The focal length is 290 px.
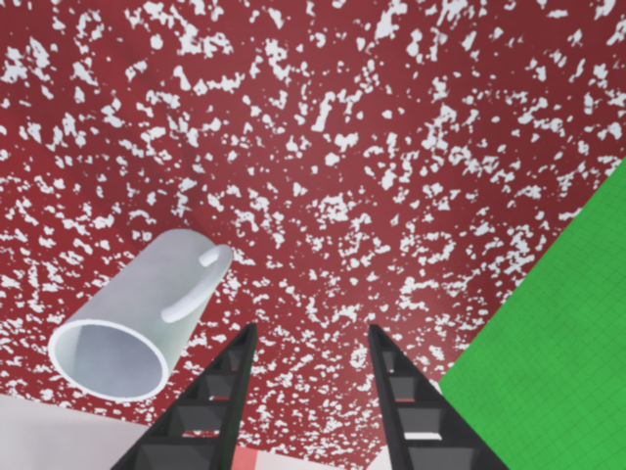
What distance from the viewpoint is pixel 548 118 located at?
21.5 centimetres

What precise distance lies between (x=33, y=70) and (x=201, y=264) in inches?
6.97

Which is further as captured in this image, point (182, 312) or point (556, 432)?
point (556, 432)

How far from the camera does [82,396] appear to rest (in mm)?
360

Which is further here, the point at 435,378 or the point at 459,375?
the point at 459,375

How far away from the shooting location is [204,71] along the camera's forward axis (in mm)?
204

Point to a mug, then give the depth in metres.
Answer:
(143, 315), 0.169 metres

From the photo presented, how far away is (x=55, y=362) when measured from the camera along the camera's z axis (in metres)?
0.171

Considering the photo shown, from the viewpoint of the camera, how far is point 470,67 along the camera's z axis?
201 millimetres

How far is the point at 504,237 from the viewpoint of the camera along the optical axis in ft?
0.846

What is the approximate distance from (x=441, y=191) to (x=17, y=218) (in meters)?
0.363

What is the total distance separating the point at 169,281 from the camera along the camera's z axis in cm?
19.9

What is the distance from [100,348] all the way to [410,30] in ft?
0.970

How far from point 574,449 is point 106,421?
1803mm

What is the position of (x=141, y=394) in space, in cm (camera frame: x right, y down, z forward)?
(-10.8, 10.0, 18.5)

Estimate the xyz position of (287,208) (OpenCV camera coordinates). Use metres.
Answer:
(-0.022, -0.023, 0.248)

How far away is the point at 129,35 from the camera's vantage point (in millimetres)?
196
